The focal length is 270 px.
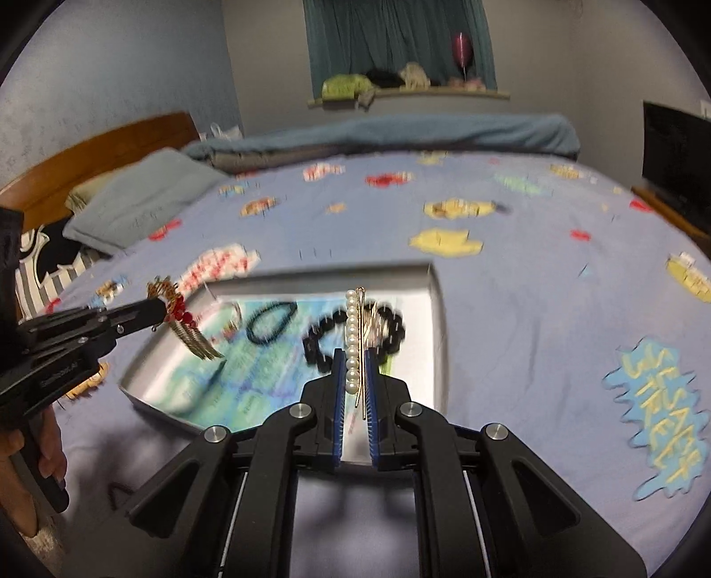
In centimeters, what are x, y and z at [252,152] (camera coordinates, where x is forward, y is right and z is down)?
(107.2, -45.0, -63.2)

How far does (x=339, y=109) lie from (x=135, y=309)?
228.1 cm

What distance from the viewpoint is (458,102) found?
1647 mm

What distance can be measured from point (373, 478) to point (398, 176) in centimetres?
69.0

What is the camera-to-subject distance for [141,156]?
3.340ft

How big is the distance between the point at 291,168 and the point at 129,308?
3.218ft

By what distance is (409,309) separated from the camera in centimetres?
25.6

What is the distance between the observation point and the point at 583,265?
25.2 centimetres

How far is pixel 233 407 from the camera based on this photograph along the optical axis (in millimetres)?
201

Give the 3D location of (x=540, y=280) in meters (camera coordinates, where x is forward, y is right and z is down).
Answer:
(0.251, 0.209, -0.012)

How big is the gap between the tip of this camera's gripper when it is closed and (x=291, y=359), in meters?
0.124

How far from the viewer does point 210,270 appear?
41.3 cm

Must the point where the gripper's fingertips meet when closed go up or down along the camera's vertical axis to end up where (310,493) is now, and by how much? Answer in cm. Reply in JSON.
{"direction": "down", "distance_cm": 8.8}

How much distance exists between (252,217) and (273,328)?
422 mm

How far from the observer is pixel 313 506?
4.95 inches

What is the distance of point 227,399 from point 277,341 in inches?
3.05

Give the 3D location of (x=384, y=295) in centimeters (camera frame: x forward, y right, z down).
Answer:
(28.0, 3.4, 0.4)

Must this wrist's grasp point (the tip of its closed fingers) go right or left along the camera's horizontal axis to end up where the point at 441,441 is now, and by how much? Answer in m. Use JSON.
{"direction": "right", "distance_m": 0.023}

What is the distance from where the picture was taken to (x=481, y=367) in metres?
0.188

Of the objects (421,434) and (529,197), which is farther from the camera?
(529,197)

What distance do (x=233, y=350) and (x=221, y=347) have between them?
19mm

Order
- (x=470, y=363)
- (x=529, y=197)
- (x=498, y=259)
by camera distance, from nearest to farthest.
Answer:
(x=470, y=363), (x=498, y=259), (x=529, y=197)

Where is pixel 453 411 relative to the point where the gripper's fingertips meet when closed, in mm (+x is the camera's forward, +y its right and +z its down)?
(35, 68, 45)

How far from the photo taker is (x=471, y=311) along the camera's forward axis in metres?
0.238

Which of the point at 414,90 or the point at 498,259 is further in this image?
the point at 414,90

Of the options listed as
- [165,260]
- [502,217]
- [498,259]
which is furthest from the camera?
[165,260]

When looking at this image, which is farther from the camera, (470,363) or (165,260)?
(165,260)
